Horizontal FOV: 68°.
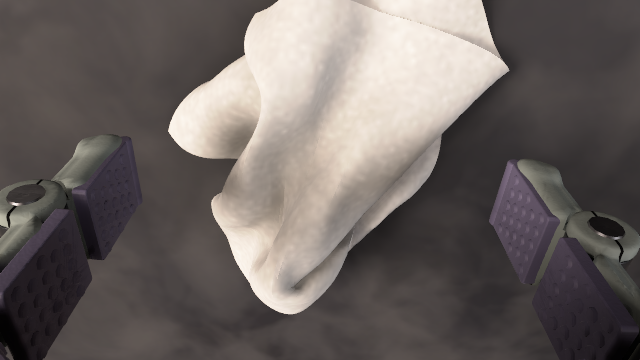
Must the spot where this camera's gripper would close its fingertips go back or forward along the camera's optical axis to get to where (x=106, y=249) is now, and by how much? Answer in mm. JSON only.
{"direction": "back", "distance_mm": 19}

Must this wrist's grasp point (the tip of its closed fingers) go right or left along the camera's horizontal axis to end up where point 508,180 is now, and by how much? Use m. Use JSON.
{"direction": "right", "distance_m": 0.054}

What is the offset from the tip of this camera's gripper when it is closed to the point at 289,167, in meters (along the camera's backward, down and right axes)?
(-0.015, -0.004, -0.010)

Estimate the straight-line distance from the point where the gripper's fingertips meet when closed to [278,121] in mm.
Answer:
21

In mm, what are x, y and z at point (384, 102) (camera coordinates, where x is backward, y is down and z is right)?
(-146, -24, 20)

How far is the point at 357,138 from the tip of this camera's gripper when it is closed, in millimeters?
18

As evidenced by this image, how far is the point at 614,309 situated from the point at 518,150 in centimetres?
9.9

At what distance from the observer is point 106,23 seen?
16.1cm

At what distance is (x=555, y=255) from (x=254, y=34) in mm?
104

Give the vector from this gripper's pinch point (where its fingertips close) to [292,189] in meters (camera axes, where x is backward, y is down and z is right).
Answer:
(-0.016, 0.004, -0.009)

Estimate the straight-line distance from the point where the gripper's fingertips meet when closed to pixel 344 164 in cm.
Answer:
1.0

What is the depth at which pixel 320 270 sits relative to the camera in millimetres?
162

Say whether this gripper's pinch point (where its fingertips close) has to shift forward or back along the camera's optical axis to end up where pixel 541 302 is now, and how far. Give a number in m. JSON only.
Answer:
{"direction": "back", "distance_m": 0.028}

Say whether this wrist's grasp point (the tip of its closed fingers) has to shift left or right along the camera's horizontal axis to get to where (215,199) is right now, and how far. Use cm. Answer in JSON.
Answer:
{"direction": "left", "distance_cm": 3.7}

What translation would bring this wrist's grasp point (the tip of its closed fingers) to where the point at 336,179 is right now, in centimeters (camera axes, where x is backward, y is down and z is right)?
(-0.4, 0.0, 0.5)

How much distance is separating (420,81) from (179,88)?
8.7cm

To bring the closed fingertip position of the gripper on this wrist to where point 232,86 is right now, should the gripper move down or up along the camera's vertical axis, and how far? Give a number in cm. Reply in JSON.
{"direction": "up", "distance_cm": 3.0}

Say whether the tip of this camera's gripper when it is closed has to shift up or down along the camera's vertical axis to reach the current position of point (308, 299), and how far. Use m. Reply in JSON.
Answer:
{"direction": "down", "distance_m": 0.040}

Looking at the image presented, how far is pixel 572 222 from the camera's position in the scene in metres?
0.109

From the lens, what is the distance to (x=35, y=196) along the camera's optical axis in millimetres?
104
